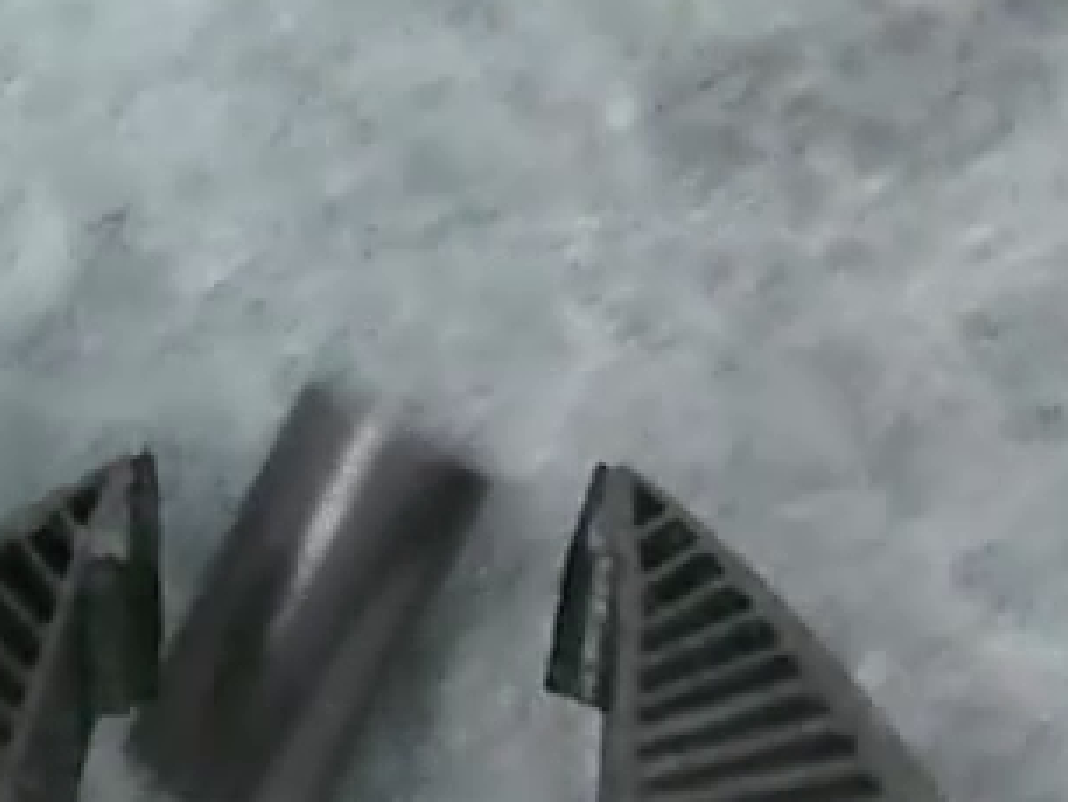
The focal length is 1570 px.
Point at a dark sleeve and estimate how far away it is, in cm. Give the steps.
Pixel: (313, 607)
Endpoints: (209, 566), (393, 660)
Size in pixels = sqrt((393 - 209)^2 + (660 - 566)^2) = 207 px
Real size: about 1.7 cm
Depth = focal length * real size / size in pixels = 1570 * 1.7 / 207 = 12.9 cm
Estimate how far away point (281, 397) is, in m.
0.146
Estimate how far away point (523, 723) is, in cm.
14.0
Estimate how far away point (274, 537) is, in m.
0.132
